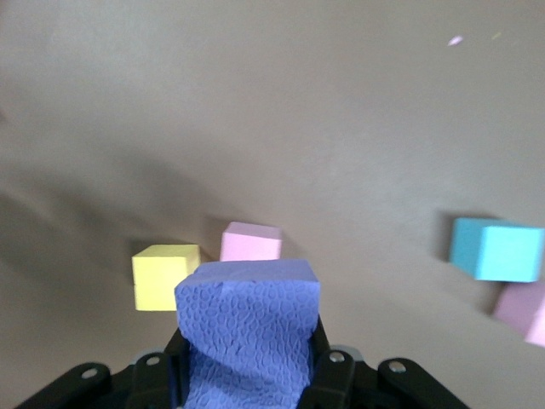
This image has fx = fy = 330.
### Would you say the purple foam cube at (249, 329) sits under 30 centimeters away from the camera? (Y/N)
Y

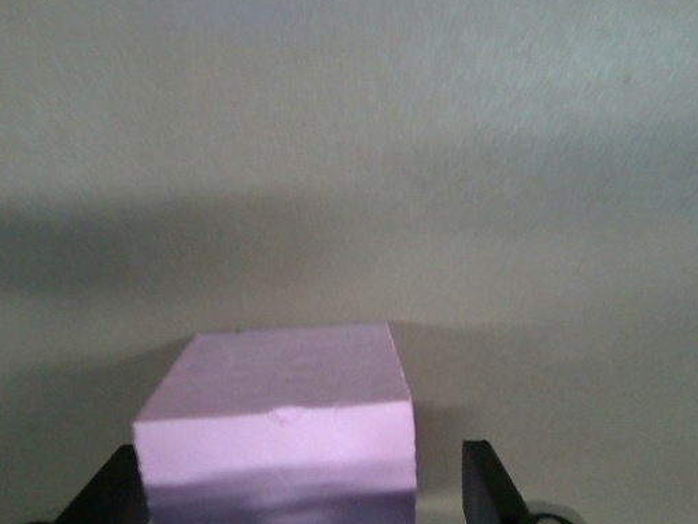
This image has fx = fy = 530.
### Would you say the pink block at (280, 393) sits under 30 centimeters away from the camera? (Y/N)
Y

